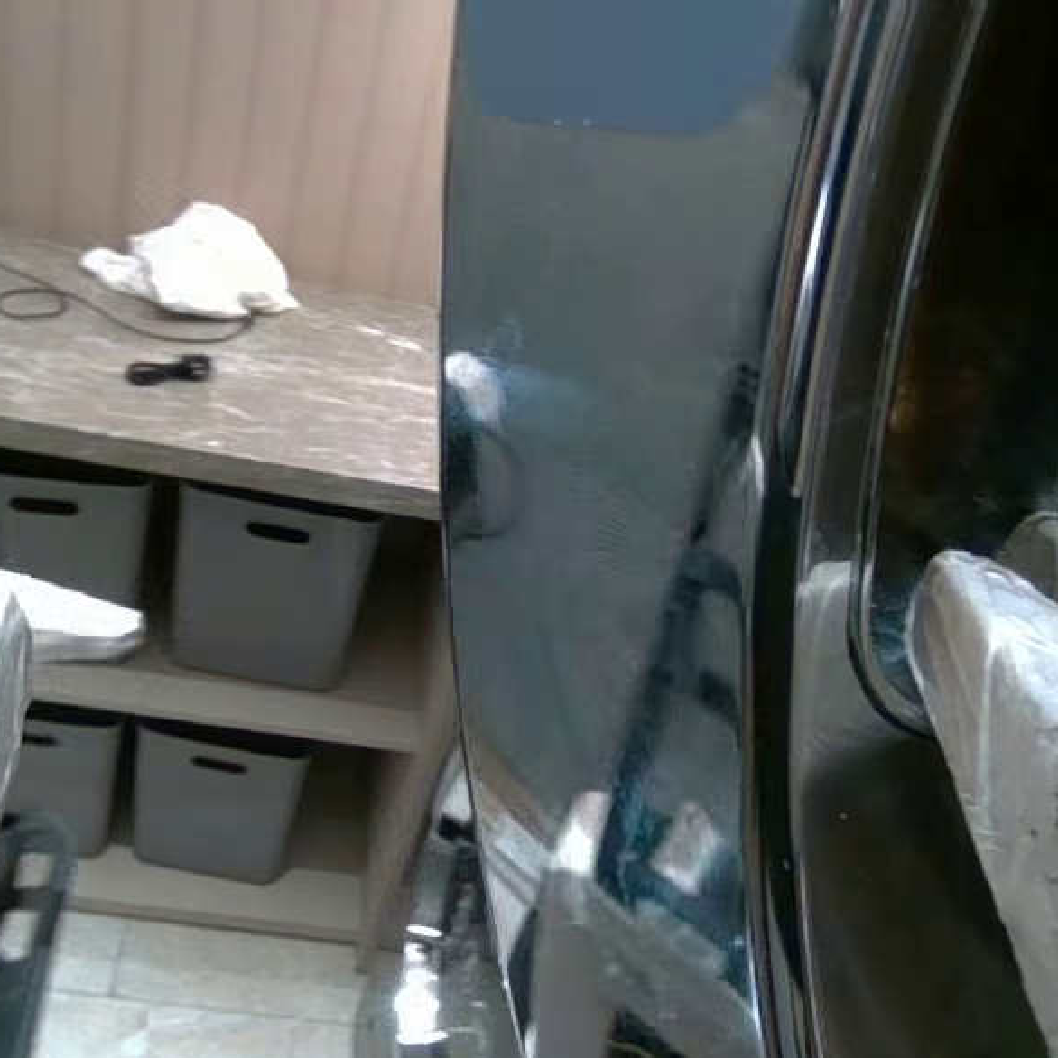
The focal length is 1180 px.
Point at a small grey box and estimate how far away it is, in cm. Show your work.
Location: (217, 779)
Edges: (136, 790), (293, 815)
Size in pixels = sqrt((293 - 136)^2 + (815 - 790)^2) = 159 px
Physical size ≈ 23.5 cm
Depth = focal length * physical size / size in pixels = 1180 * 23.5 / 159 = 174.4 cm
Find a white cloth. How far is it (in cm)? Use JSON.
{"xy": [201, 264], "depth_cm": 152.6}
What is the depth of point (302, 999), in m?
1.773
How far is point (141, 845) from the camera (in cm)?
182.4
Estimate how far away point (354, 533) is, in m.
1.446
